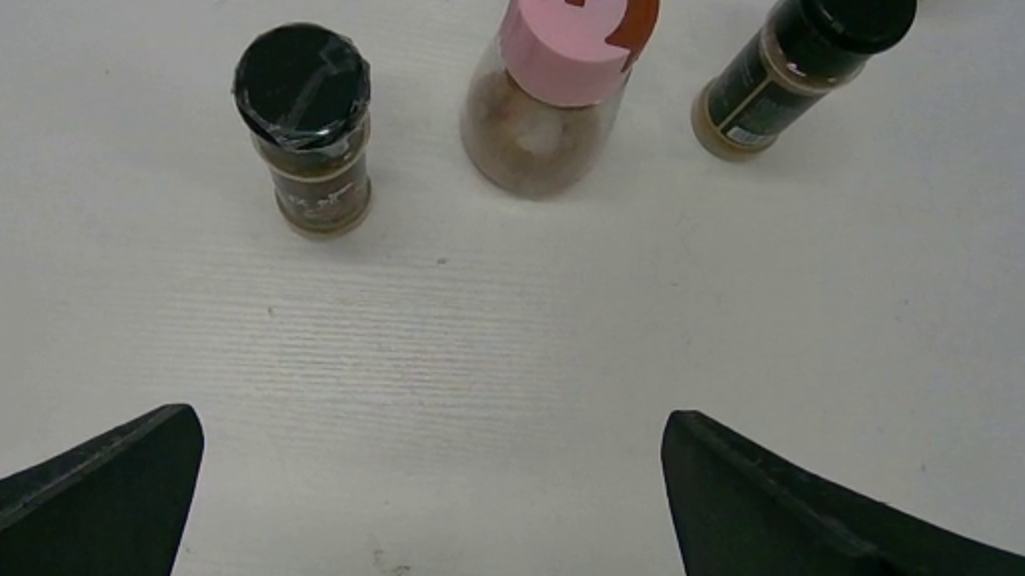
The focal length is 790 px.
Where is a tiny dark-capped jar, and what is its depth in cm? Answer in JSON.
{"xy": [849, 11], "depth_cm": 25.4}
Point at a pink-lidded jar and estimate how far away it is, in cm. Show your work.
Position in the image: (541, 107)
Edges: (497, 36), (622, 89)
Apparent span = sqrt((622 - 497)**2 + (89 - 36)**2) = 136 px
Real span ~ 4.5 cm
Depth = focal length * real span / apparent span = 790 * 4.5 / 136 = 26.1 cm
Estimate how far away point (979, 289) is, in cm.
35.5
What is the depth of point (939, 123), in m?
0.367
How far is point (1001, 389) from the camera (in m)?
0.348
